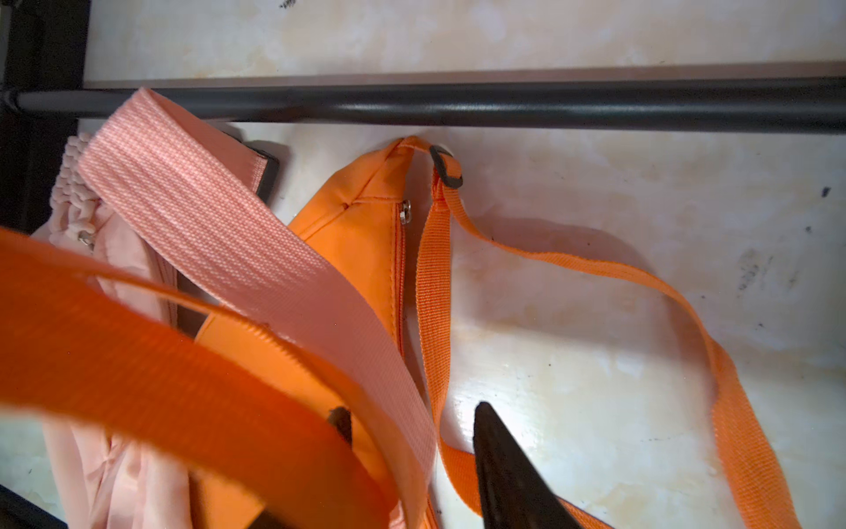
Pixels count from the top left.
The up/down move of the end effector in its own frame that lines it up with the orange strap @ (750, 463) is 4.6 cm down.
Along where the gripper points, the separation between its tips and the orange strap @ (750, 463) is 1.7 cm.
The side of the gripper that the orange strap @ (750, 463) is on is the right.
